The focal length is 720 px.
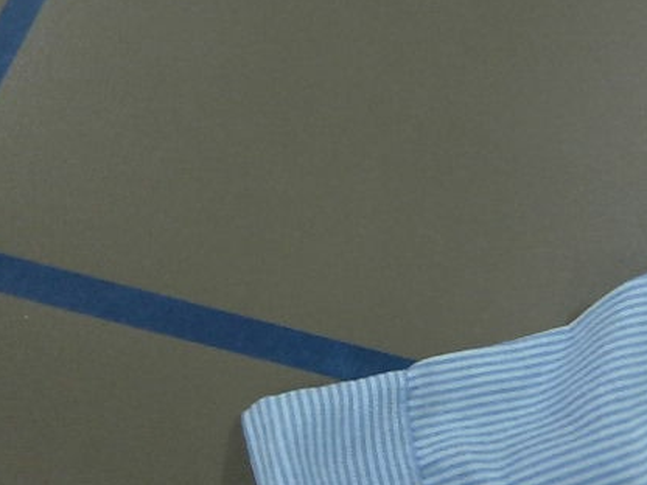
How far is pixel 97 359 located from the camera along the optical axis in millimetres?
189

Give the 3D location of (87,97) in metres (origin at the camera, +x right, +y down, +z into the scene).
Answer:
(-0.068, -0.042, 0.215)

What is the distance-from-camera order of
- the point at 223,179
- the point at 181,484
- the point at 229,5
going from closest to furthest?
1. the point at 181,484
2. the point at 223,179
3. the point at 229,5

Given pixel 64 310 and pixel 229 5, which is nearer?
pixel 64 310

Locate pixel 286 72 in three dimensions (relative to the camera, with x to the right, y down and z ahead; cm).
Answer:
(-1.1, -5.3, 22.4)

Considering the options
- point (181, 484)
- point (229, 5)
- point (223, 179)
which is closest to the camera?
point (181, 484)

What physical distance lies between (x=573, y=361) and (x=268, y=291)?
0.09 m

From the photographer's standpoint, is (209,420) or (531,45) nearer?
(209,420)

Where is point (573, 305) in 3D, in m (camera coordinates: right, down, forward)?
(0.072, 0.018, 0.205)

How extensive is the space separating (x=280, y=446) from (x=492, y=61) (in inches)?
5.48

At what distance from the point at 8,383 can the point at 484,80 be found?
6.35 inches

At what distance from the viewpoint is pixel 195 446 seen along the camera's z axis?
7.20 inches

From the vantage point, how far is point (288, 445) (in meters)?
0.17

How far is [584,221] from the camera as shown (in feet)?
0.70

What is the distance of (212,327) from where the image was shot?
194 millimetres

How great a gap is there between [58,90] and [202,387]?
9.6cm

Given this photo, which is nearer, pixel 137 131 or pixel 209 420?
pixel 209 420

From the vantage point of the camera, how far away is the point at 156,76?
0.720 feet

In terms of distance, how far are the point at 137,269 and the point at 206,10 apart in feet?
0.29

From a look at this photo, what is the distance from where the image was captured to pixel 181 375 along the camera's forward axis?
0.620 feet

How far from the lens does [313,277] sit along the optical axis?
0.20 m

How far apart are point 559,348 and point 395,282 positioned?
0.05 meters

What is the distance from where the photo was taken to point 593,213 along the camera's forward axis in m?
0.22
